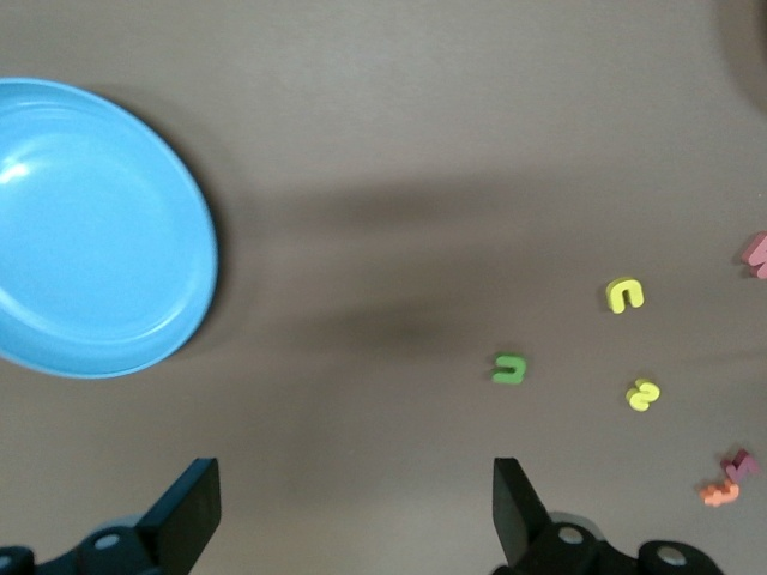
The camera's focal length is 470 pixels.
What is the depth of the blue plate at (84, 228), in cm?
32.2
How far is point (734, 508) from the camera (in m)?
0.424
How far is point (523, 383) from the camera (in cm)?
37.2
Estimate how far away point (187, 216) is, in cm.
30.9
